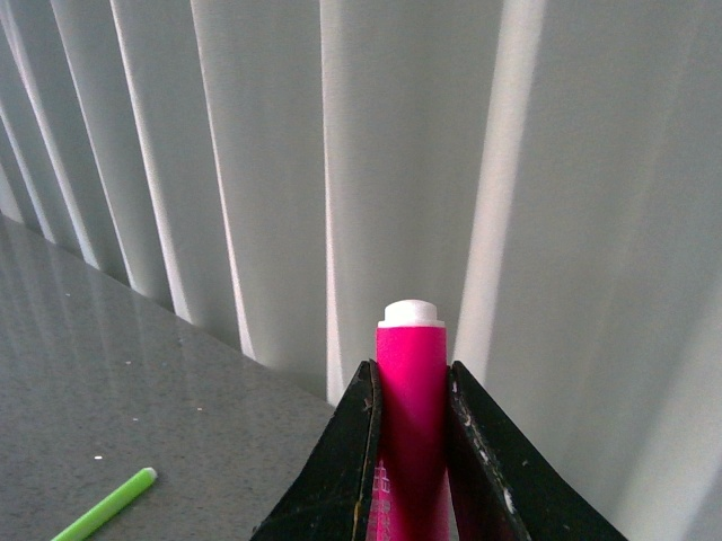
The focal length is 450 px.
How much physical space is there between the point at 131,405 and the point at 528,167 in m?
0.495

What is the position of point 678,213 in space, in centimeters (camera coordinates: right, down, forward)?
(20.3, -4.0, 28.5)

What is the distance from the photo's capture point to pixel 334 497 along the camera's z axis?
62mm

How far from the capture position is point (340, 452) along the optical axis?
7.0cm

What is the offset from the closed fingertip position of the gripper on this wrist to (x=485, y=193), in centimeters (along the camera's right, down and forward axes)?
(7.1, -7.5, 18.3)

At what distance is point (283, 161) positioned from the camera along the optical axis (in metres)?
0.441

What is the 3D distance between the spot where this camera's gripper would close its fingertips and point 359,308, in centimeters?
33.3

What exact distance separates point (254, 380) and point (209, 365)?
0.239 ft

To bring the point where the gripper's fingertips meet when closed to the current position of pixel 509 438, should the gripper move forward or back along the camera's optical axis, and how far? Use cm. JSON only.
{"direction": "back", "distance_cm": 2.7}

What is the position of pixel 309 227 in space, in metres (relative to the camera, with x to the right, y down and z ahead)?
(-0.054, -0.052, 0.473)

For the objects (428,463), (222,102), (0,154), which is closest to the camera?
(428,463)

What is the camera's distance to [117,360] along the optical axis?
1.972 ft

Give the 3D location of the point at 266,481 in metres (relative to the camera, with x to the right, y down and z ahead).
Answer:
(-0.089, 0.193, 0.419)

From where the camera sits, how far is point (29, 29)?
25.68 inches

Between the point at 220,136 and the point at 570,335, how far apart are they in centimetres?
36.3

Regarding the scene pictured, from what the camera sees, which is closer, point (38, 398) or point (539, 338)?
point (539, 338)

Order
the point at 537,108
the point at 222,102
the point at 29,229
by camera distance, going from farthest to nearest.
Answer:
1. the point at 29,229
2. the point at 222,102
3. the point at 537,108

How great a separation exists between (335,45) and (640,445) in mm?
373

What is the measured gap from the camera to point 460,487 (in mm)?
72

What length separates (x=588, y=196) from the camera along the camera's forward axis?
0.285 m

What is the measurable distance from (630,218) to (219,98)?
359 mm

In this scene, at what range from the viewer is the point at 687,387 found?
11.24 inches

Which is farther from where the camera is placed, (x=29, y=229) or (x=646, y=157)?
(x=29, y=229)

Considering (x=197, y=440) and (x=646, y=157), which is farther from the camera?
(x=197, y=440)

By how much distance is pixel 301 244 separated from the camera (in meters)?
0.488

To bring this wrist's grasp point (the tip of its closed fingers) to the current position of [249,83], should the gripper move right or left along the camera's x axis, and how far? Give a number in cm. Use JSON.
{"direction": "left", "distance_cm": 11.0}
